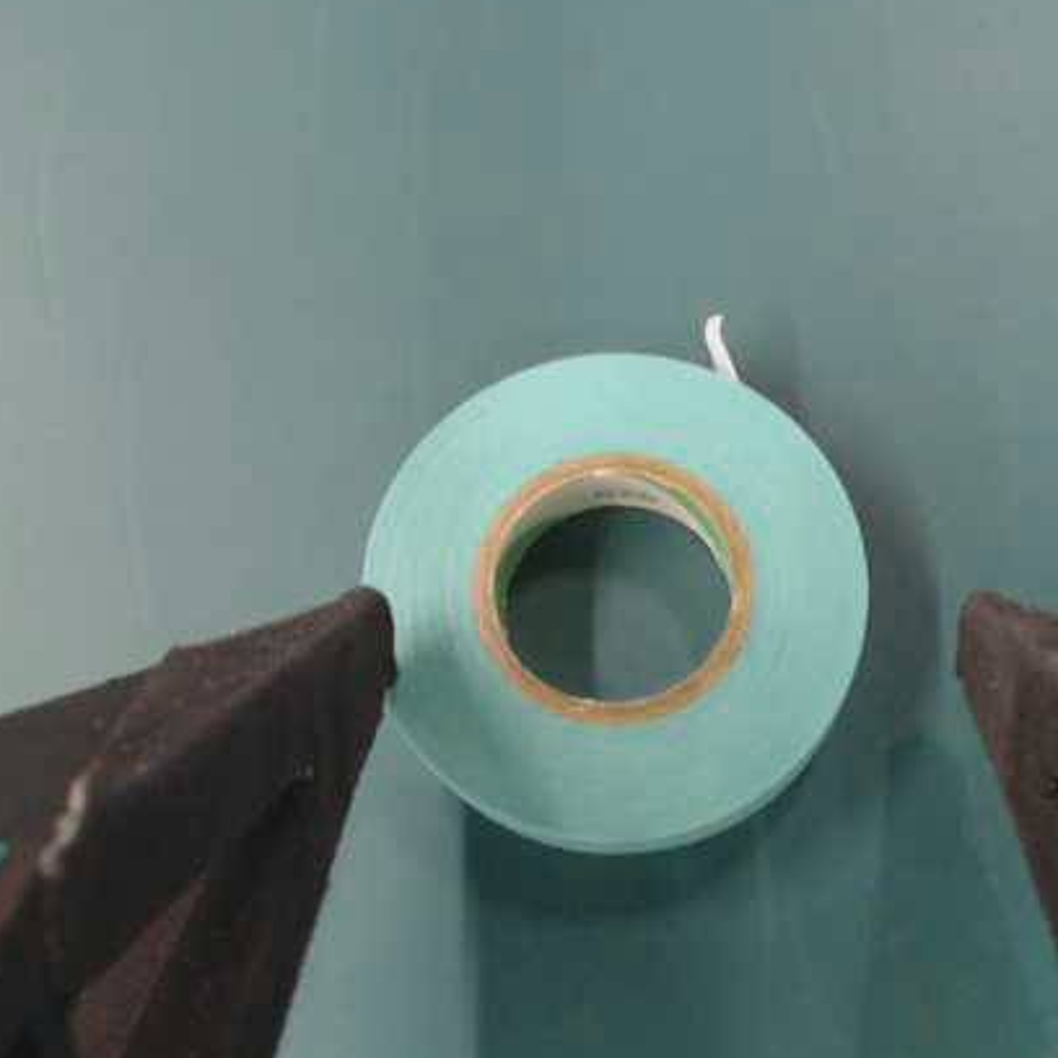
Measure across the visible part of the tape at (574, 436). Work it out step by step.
Actual size ≈ 5.4 cm
Edges: (575, 357), (666, 847)
Apparent size = sqrt((666 - 575)^2 + (847 - 357)^2) = 498 px
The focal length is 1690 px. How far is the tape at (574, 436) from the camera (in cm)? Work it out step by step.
Distance from the camera = focal length * actual size / apparent size = 1690 * 5.4 / 498 = 18.3 cm
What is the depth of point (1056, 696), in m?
0.128
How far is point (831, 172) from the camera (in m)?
0.204
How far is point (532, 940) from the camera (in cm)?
17.9
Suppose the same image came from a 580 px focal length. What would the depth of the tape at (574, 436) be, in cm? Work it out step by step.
Distance from the camera = focal length * actual size / apparent size = 580 * 5.4 / 498 = 6.3 cm
